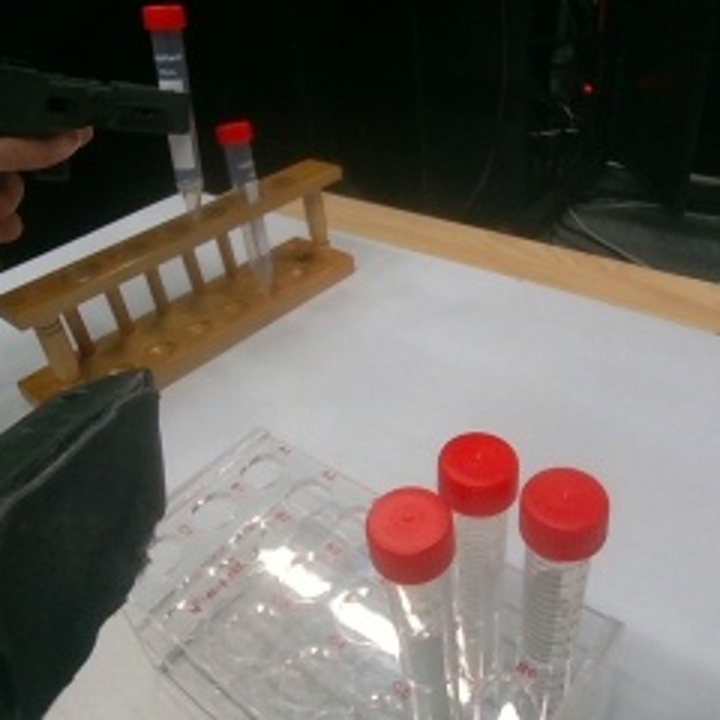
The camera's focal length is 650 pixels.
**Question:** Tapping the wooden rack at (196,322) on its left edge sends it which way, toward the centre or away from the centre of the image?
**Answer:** Toward the centre

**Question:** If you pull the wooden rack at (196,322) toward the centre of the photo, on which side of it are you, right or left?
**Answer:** Right

